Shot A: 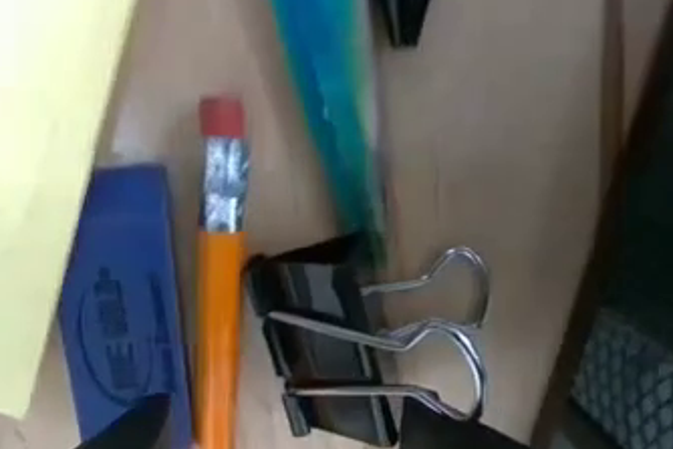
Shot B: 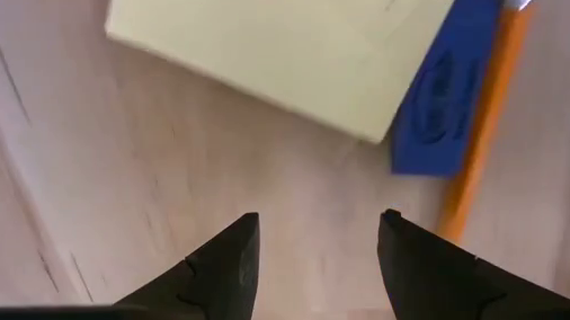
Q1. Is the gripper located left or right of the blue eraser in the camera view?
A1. left

